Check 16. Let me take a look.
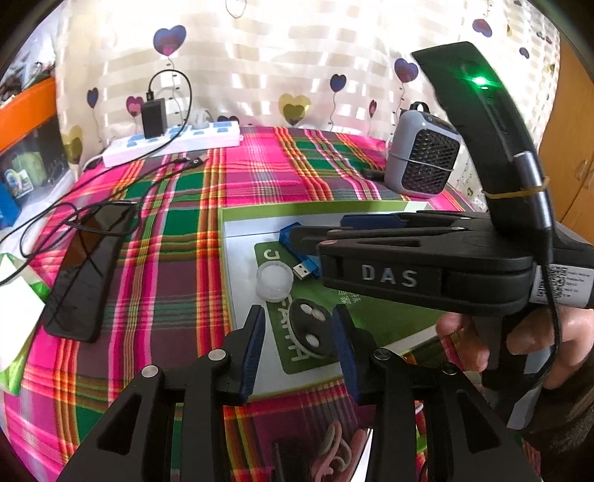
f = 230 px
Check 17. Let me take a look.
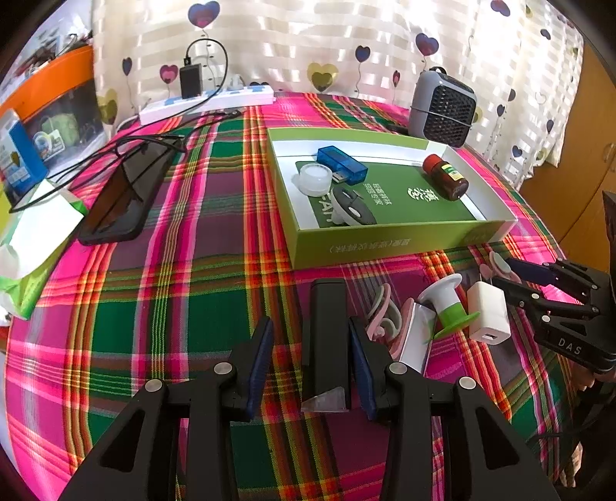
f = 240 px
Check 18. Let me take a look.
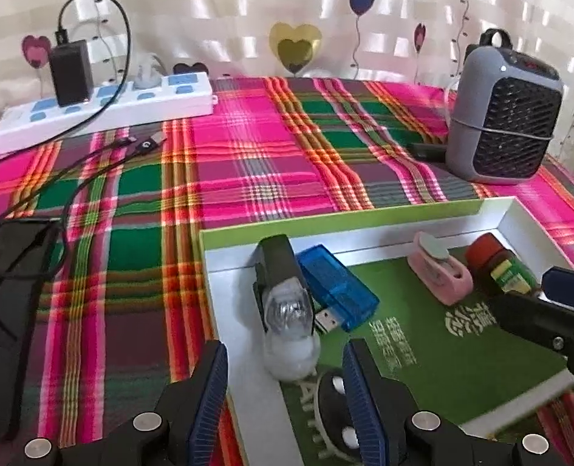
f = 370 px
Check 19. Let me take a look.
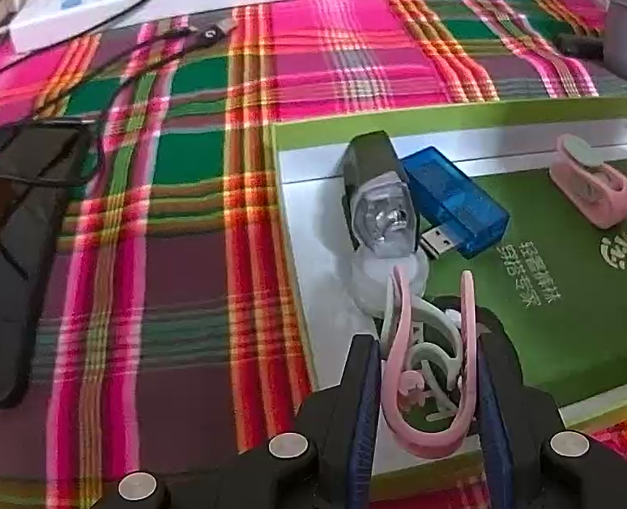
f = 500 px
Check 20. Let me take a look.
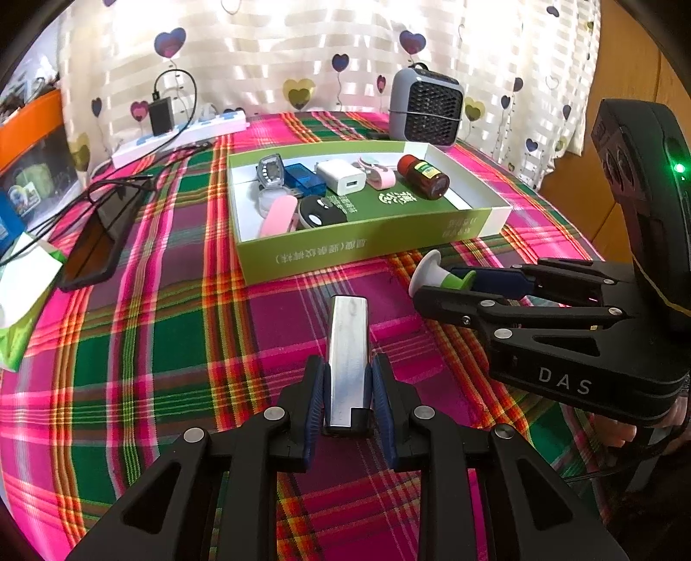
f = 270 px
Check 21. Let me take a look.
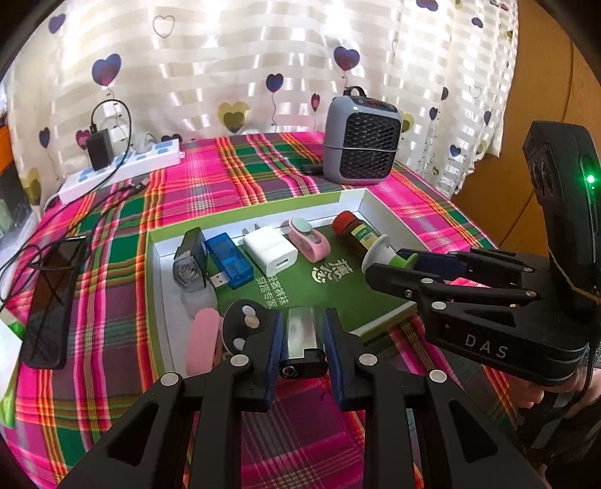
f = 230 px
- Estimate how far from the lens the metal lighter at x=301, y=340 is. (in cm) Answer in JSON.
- {"answer_cm": 10.8}
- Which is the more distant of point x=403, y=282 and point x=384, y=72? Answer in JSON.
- {"answer": "point x=384, y=72"}
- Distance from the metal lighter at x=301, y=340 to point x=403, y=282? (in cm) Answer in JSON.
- {"answer_cm": 6.8}
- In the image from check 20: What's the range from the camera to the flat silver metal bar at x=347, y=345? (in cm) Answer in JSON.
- {"answer_cm": 12.6}
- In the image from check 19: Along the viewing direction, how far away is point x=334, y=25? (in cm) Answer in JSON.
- {"answer_cm": 33.6}
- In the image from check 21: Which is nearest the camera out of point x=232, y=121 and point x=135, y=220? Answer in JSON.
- {"answer": "point x=135, y=220"}
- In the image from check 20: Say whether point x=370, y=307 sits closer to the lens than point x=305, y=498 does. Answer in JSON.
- {"answer": false}
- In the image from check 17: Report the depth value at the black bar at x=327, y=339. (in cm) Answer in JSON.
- {"answer_cm": 10.5}
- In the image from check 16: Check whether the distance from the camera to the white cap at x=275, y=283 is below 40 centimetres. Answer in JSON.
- {"answer": true}
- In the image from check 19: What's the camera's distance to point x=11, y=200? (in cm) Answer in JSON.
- {"answer_cm": 22.3}
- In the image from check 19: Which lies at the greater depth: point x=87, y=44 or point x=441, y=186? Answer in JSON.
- {"answer": "point x=87, y=44"}
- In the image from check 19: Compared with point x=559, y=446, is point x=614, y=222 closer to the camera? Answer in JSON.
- {"answer": false}
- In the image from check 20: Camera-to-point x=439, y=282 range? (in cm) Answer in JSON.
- {"answer_cm": 14.9}
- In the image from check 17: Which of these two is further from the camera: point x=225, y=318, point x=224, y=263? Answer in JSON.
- {"answer": "point x=224, y=263"}
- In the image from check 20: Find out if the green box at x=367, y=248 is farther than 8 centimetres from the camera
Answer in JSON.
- {"answer": true}
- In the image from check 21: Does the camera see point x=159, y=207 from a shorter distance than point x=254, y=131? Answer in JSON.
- {"answer": true}
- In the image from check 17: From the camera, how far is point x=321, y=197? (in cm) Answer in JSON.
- {"answer_cm": 19.5}
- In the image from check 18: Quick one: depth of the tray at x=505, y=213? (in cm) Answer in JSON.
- {"answer_cm": 26.7}
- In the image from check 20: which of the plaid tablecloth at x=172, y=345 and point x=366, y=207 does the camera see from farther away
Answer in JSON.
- {"answer": "point x=366, y=207"}
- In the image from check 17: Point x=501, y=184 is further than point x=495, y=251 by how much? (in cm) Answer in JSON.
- {"answer_cm": 11.9}
